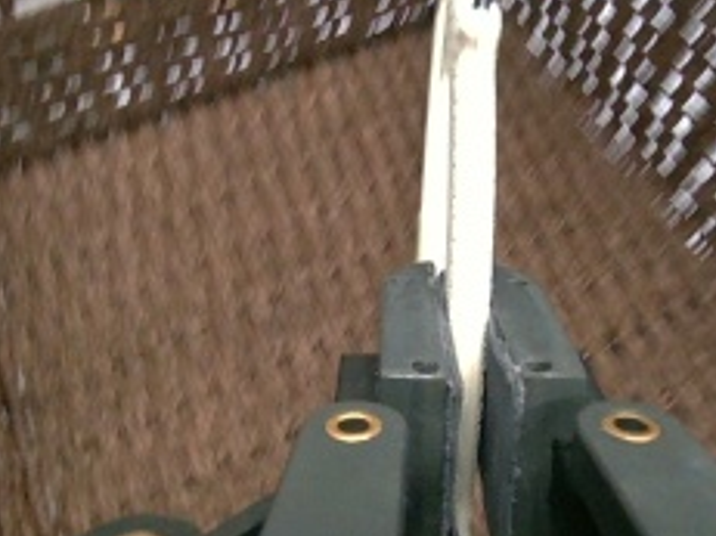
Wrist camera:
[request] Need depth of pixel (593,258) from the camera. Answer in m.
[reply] 0.254 meters.
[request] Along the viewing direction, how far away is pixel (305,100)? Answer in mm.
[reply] 303 millimeters.
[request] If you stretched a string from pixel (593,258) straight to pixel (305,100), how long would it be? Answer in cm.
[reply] 14.2 centimeters.
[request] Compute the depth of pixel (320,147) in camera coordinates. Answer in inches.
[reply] 11.3 inches.
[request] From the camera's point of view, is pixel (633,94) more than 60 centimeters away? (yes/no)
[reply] No.
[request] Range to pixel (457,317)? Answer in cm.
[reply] 9.3 centimeters.
